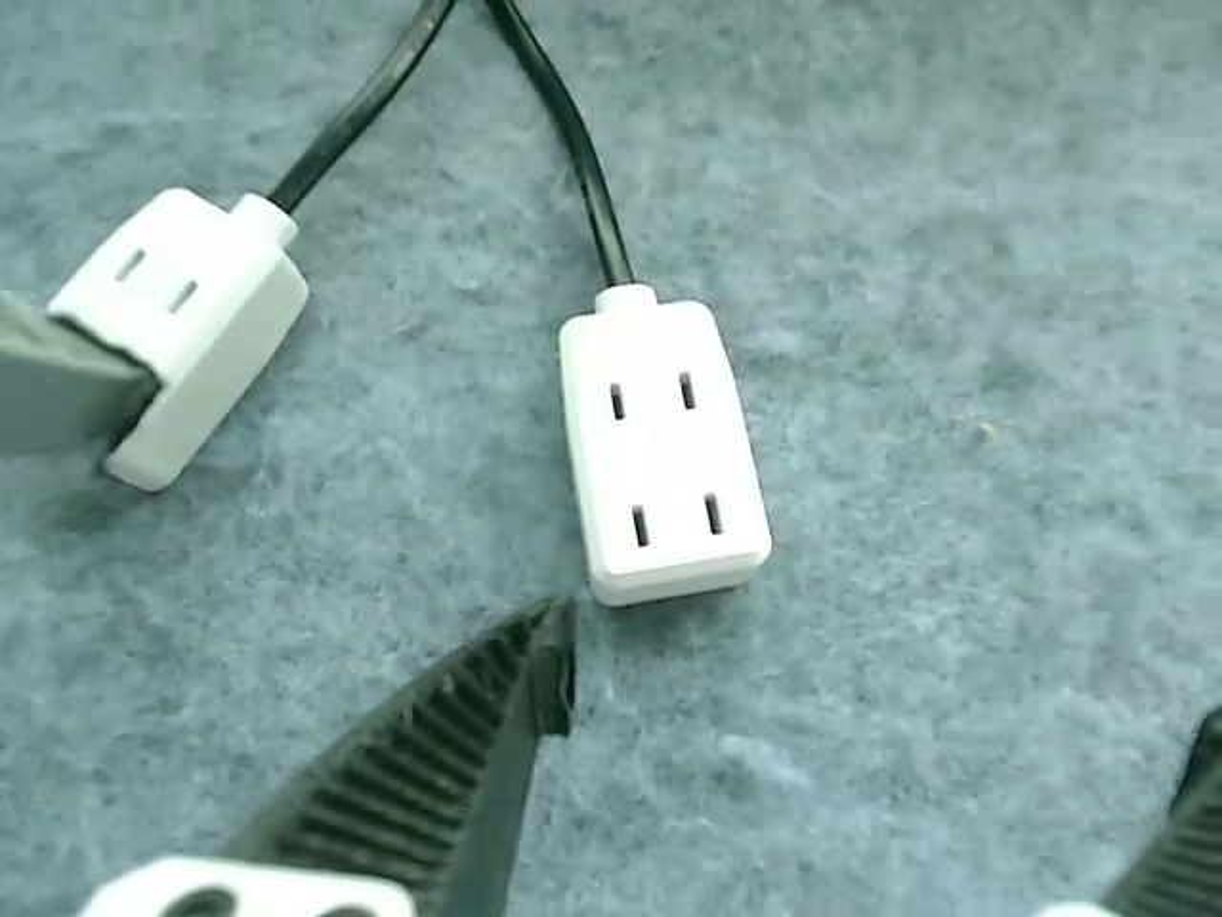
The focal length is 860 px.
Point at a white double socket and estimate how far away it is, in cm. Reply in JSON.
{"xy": [663, 449], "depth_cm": 14.2}
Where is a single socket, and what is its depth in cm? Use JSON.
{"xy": [184, 325], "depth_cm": 14.8}
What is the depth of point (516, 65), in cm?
19.3
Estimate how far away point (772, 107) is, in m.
0.190
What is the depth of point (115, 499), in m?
0.158
